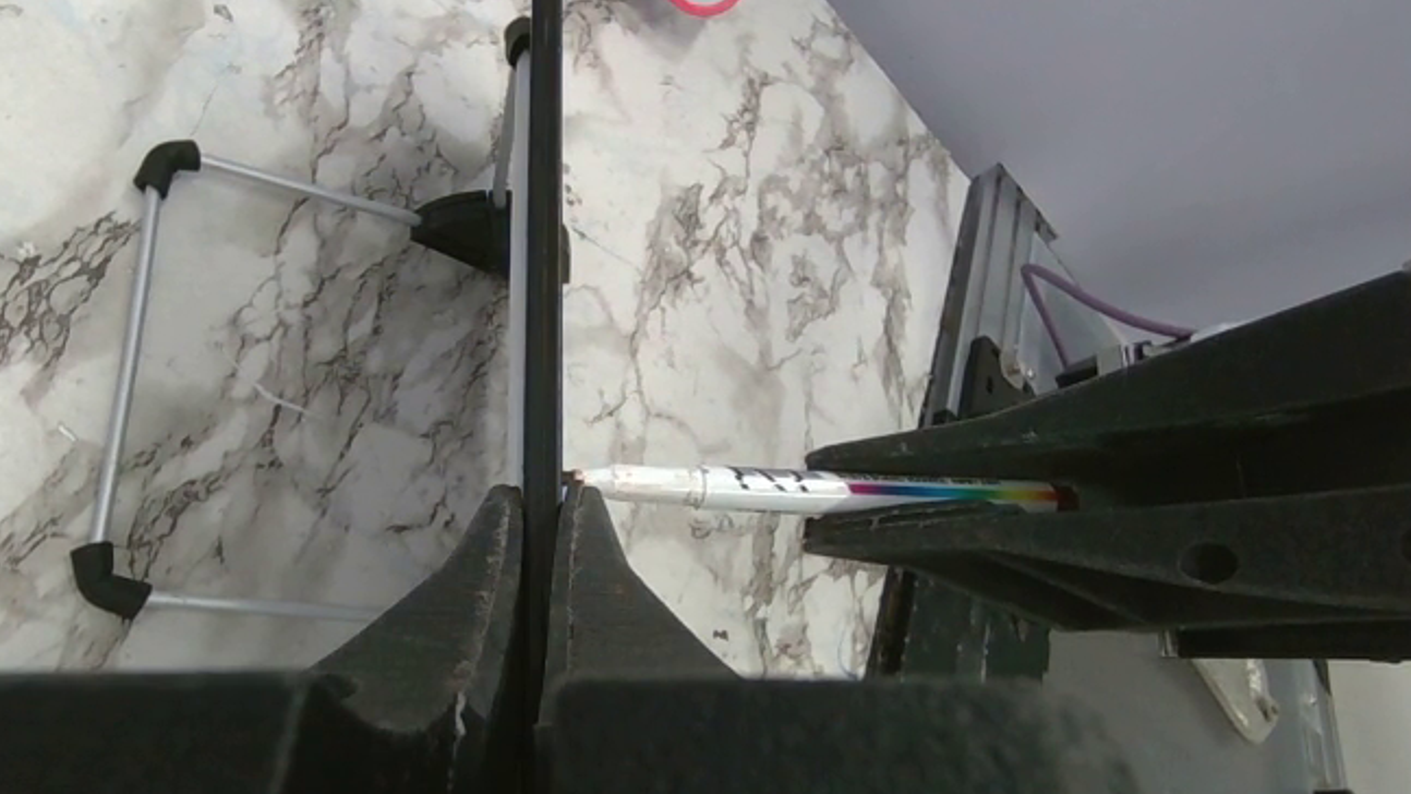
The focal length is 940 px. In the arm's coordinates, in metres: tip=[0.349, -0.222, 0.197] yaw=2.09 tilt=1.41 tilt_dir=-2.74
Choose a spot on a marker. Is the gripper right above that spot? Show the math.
Marker: at (716, 487)
Where the gripper would land: (204, 690)
Error right in the image ≈ 0.060 m
Error up in the image ≈ 0.026 m
Image right, in the arm's axes = (cos(yaw), sin(yaw)) = (cos(2.09), sin(2.09)) = (-0.496, 0.868)
Image up, in the arm's axes = (-sin(yaw), cos(yaw)) = (-0.868, -0.496)
Move = error right * image right + error up * image up = 0.060 * (-0.496, 0.868) + 0.026 * (-0.868, -0.496) = (-0.052, 0.039) m
Goal = tip + move = (0.349, -0.222) + (-0.052, 0.039) = (0.297, -0.183) m
Distance to move = sqrt((-0.052)^2 + 0.039^2) = 0.065 m
Lined up (within 0.02 m)? 0.065 >= 0.02, so no
